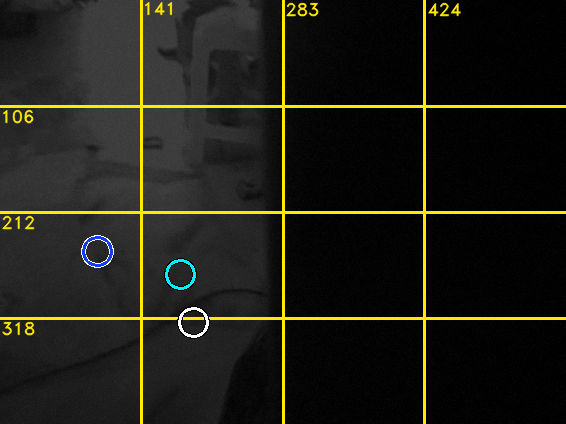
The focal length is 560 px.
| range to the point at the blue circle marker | 1341 millimeters. |
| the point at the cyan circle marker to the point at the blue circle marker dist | 216 millimeters. |
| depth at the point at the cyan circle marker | 1274 millimeters. |
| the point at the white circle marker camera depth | 1158 millimeters. |
